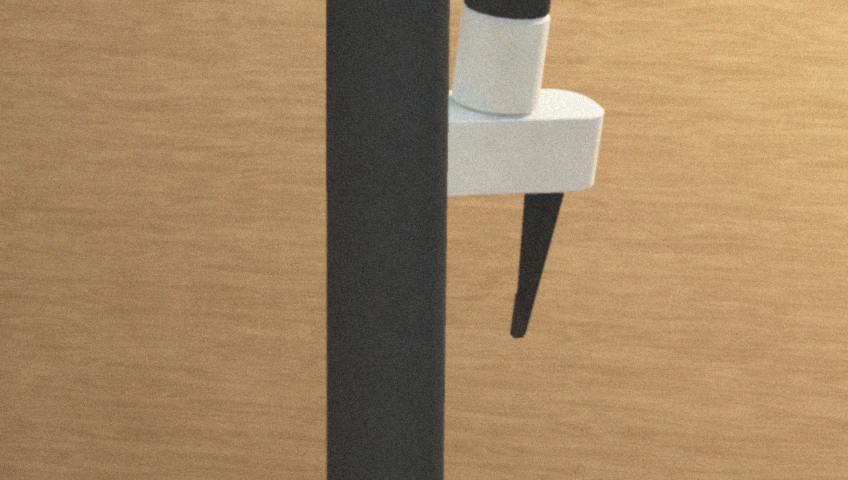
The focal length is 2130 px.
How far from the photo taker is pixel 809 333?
4.105 meters

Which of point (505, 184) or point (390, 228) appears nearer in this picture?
point (390, 228)

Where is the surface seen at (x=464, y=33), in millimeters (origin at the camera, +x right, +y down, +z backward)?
(22, -114, -1175)

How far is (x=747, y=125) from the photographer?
4089mm

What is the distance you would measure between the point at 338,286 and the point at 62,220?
3705 mm

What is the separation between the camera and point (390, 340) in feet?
2.730

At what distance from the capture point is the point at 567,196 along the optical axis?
4.193 meters

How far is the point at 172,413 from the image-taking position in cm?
445.6

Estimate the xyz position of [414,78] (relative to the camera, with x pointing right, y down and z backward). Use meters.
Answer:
(-0.004, -0.061, -0.809)

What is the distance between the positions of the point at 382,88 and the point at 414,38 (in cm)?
2.2

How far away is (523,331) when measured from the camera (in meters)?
1.263

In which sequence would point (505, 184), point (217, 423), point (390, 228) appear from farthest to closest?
point (217, 423) > point (505, 184) > point (390, 228)

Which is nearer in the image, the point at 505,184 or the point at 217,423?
the point at 505,184

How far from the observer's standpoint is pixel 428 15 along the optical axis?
2.645 feet

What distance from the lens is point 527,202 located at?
1242 mm

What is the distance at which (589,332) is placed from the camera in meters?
4.213

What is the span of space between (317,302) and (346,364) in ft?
11.529

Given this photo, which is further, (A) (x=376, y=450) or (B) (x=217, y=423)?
(B) (x=217, y=423)

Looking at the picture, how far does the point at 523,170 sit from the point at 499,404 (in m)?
3.107

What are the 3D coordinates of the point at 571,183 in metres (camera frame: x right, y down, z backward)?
(0.084, -0.032, -1.209)

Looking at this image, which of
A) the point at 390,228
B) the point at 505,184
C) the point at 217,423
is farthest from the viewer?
the point at 217,423

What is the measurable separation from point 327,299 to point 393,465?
0.071 meters
